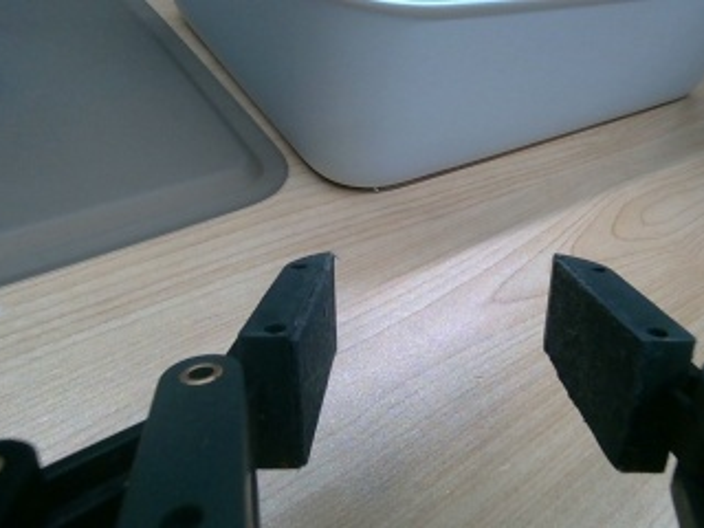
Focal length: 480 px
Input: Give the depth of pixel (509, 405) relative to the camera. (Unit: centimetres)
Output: approx. 14.1 cm
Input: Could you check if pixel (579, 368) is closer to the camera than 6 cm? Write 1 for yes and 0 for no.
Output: 0
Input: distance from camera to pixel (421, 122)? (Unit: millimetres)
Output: approx. 186 mm
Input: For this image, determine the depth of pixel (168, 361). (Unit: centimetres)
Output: approx. 14.5 cm
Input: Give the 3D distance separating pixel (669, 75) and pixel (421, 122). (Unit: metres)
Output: approx. 0.191 m
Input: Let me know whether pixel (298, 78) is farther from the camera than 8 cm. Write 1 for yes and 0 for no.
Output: 1
